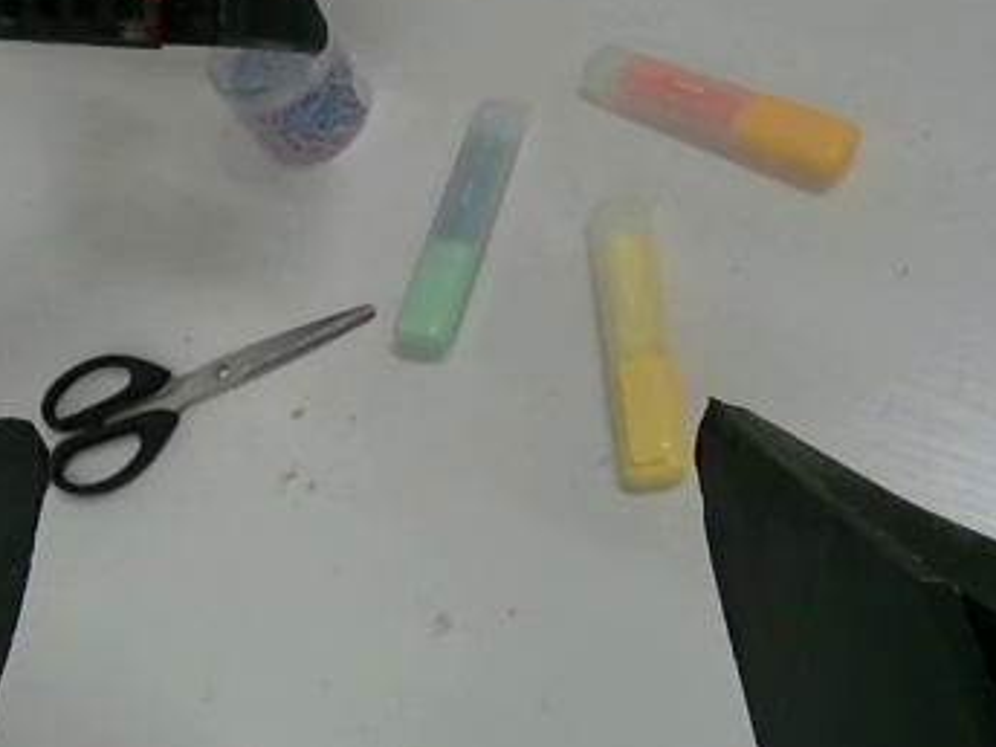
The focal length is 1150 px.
Would pulling the scissors toward the yellow marker located at (x=623, y=253) mean dragging it to the left in the image?
Answer: No
For a viewer looking at a mirror reflection of this photo, which item sits on the left-hand side, the scissors or the orange marker located at (x=765, y=134)?
Answer: The orange marker
Which sits closer to the frame's left border: the green marker located at (x=450, y=259) or the orange marker located at (x=765, y=134)?
Answer: The green marker
Wiping the photo from its left edge toward its right edge, which gets reached sooner, the green marker located at (x=450, y=259) or the yellow marker located at (x=623, y=253)?
Answer: The green marker
Reading the photo as a north-up map, which of the orange marker located at (x=765, y=134) or the yellow marker located at (x=623, y=253) would you reach first when walking in from its southern edge?
Answer: The yellow marker
Scanning upward from the bottom edge of the image, which of the green marker located at (x=450, y=259) or the orange marker located at (x=765, y=134) do you hit first?
Answer: The green marker
